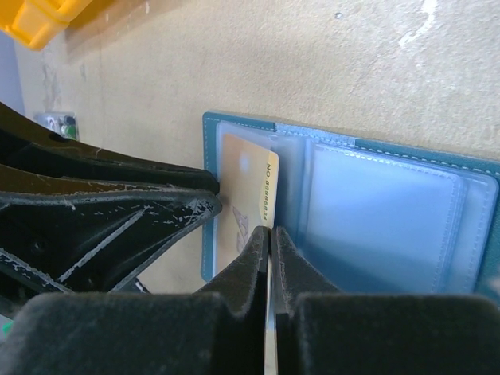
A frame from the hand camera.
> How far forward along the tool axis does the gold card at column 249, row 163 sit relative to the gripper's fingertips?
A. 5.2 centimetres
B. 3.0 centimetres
B.
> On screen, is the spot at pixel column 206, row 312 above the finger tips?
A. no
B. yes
A.
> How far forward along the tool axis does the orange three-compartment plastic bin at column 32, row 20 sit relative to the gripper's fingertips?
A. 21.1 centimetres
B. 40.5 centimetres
A.
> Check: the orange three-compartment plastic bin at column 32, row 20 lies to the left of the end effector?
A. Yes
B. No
A.
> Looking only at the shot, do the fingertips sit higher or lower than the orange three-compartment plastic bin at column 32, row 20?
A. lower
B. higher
A.
